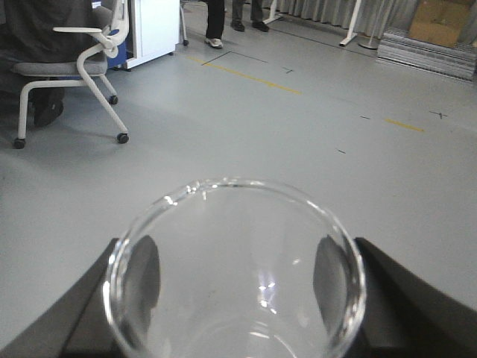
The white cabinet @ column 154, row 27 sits 2974 mm from the camera.
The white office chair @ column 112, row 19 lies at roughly 1776 mm from the camera.
